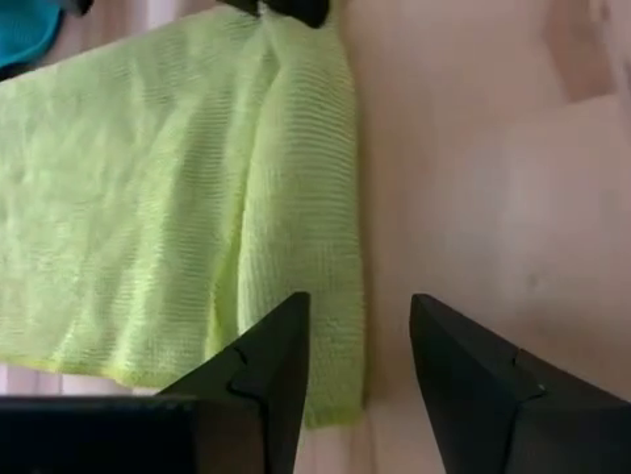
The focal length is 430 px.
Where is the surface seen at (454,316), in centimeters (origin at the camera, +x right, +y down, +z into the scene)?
(2.9, 1.7, 8.9)

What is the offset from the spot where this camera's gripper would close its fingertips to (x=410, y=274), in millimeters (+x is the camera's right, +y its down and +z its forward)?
(14, -9, 15)

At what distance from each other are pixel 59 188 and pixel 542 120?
21.2cm

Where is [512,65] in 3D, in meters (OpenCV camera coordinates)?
(0.058, -0.050, 0.123)

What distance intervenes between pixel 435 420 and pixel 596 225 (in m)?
0.06

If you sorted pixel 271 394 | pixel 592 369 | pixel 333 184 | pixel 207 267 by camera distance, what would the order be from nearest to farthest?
pixel 271 394 < pixel 592 369 < pixel 333 184 < pixel 207 267

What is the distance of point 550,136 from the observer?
114 mm

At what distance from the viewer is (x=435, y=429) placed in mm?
88

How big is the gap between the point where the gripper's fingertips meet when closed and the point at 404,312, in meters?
0.02

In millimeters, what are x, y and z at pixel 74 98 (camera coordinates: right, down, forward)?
(-120, -69, 214)

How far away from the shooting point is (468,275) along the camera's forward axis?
0.12 metres

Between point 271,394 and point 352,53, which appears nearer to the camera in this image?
point 271,394

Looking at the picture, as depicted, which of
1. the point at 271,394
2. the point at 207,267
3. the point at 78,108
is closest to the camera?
the point at 271,394

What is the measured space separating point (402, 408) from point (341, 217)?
0.06 meters

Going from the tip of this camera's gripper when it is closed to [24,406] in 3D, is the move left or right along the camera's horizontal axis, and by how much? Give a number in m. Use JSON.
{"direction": "left", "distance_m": 0.038}

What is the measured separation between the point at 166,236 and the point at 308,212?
0.07 meters

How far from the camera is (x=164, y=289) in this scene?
16.0 centimetres

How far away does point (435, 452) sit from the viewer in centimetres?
11.1

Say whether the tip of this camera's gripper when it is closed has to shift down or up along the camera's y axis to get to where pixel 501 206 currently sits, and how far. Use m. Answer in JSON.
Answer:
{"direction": "up", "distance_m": 0.029}

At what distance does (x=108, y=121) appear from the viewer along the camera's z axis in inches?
7.92

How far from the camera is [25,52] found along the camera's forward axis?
10.10 inches

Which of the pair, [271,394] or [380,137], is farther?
[380,137]

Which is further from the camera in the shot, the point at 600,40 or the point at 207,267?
the point at 207,267

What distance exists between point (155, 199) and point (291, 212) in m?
0.07

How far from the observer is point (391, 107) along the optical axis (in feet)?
0.46

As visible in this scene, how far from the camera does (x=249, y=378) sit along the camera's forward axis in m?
0.06

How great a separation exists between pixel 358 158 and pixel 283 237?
0.04 metres
